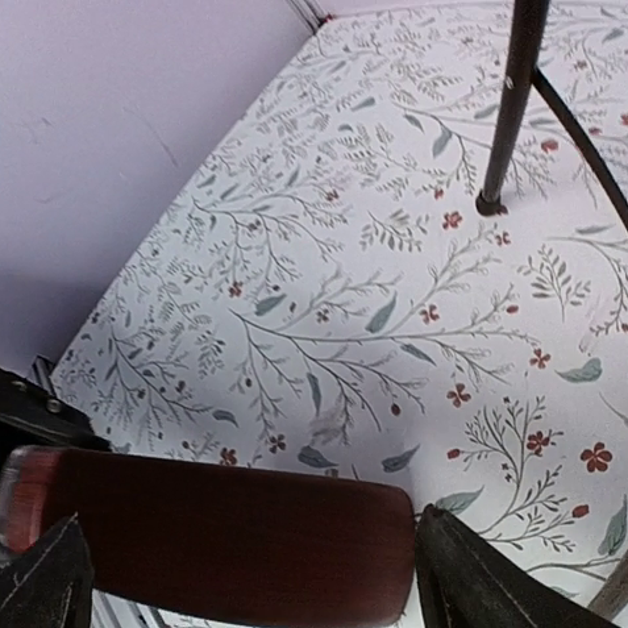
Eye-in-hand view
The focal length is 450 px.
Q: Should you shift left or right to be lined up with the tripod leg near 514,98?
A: For the tripod leg near 514,98, it's right.
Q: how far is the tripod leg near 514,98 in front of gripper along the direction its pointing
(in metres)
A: Around 0.116 m to go.
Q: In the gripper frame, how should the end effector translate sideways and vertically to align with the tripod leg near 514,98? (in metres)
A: Move 0.113 m to the right and 0.105 m up.
